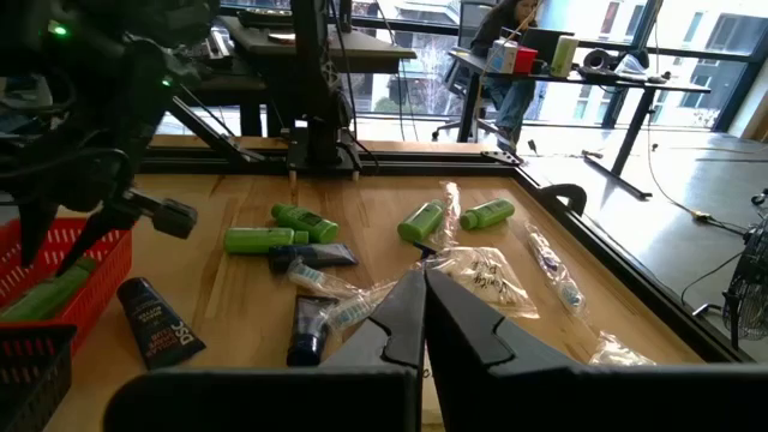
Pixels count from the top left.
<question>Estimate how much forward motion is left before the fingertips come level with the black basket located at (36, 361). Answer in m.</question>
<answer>0.14</answer>
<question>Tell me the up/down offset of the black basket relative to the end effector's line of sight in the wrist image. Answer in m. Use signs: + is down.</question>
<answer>0.15</answer>
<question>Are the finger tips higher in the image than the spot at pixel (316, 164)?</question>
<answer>no</answer>
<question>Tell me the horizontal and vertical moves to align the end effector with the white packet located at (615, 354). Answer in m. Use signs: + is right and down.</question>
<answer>(0.20, 0.20)</answer>
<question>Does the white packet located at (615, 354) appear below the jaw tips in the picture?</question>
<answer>yes</answer>
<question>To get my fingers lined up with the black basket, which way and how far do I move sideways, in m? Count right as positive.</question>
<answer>-0.28</answer>
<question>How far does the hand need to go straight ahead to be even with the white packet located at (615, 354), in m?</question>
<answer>0.20</answer>
